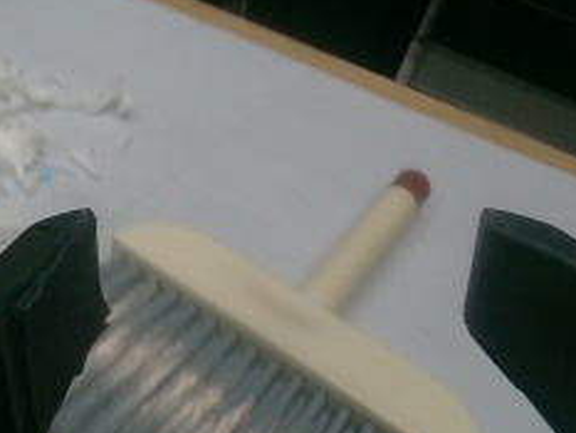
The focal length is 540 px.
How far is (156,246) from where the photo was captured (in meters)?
0.210

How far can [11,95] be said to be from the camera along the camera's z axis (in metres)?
0.290

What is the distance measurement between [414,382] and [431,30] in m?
1.544

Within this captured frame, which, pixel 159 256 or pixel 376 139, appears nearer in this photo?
pixel 159 256

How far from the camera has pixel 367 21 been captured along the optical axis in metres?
1.679

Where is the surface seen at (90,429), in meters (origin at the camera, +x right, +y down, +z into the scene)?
(-0.062, 0.067, 0.163)

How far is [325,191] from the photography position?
314 mm

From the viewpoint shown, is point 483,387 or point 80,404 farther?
point 483,387

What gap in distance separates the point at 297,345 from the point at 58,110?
19.5 cm

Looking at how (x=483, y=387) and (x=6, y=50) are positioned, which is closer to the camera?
(x=483, y=387)

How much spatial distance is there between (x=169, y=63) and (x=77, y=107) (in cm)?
9.7

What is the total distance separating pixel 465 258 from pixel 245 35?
0.873 ft

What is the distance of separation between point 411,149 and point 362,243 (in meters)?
0.131

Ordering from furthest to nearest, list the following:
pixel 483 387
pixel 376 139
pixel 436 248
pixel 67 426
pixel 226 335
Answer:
pixel 376 139, pixel 436 248, pixel 483 387, pixel 226 335, pixel 67 426

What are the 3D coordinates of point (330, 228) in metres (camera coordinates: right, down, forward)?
(0.022, 0.007, 0.291)

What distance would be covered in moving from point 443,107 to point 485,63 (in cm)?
119.6

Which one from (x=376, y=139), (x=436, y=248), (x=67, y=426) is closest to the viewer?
(x=67, y=426)

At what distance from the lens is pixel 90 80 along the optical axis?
32.7cm

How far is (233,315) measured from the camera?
20.0 cm

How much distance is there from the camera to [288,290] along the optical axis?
21.4 centimetres

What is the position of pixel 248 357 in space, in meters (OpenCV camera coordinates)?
(-0.015, 0.051, 0.193)

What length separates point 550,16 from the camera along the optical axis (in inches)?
55.54

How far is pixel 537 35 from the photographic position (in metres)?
1.446
